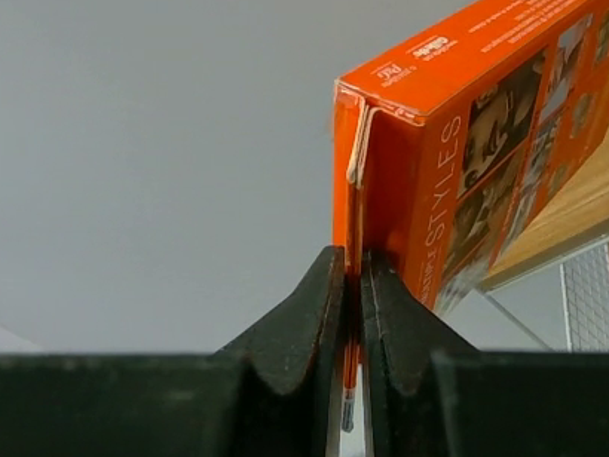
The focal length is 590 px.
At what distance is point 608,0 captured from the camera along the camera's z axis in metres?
0.173

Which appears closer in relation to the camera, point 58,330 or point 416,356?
point 416,356

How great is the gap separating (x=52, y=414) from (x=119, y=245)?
28.39 inches

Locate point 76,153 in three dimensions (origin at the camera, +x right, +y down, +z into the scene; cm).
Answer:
(-23.6, -7.9, 62.5)

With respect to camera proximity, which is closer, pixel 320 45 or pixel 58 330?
pixel 320 45

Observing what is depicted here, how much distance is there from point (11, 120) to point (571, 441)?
2.192ft

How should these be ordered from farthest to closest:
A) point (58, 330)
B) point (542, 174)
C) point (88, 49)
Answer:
point (58, 330) → point (88, 49) → point (542, 174)

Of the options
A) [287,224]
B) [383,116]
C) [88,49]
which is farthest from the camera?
[287,224]

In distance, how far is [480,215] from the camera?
17.1cm

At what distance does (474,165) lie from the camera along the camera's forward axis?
0.147m

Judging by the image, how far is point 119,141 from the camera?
0.601 m

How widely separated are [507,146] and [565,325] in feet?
0.930

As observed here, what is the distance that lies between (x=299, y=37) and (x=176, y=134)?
0.565 feet

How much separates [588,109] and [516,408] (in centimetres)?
21.6

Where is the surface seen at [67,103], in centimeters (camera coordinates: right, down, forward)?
(-22.9, -12.2, 57.7)

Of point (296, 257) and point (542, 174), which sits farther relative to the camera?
point (296, 257)

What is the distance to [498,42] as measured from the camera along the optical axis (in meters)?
0.140

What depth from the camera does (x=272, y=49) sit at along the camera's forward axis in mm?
486

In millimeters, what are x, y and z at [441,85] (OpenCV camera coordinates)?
(30, -31, 124)

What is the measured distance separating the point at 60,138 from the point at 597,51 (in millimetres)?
553

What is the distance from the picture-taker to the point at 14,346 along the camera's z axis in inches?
36.61

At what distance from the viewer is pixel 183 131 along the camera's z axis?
57.4 centimetres

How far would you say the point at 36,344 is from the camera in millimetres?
936
